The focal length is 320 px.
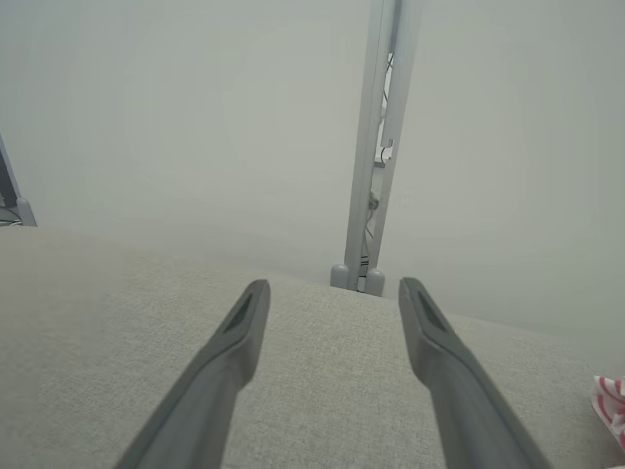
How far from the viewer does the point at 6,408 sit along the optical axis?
0.20m

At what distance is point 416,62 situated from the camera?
0.53 meters

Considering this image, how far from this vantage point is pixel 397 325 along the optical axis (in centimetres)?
31.4

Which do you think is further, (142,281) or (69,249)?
(69,249)

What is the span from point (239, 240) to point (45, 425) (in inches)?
21.89

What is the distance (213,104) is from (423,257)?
0.51m

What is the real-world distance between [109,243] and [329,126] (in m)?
0.41

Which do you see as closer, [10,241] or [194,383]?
[194,383]

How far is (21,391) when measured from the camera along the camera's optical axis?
219 mm

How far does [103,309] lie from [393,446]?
0.954ft

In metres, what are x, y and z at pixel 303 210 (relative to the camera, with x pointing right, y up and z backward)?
(-0.018, 0.049, -0.667)

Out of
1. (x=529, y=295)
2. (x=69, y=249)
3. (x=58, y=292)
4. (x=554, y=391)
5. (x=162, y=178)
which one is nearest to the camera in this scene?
(x=554, y=391)

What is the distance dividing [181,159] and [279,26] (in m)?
0.33

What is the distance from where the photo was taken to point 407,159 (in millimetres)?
577

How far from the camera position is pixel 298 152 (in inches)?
24.88

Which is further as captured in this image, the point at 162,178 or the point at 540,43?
the point at 162,178

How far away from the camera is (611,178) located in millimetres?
471

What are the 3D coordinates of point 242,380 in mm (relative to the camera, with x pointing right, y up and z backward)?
(-19, -39, -83)

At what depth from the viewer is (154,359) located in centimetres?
25.4

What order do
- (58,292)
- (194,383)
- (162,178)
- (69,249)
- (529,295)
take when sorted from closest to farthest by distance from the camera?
(194,383)
(58,292)
(69,249)
(529,295)
(162,178)

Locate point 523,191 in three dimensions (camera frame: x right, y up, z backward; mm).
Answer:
(354, 72, -523)

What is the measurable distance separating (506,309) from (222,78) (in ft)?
2.29

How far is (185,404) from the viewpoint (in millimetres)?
64
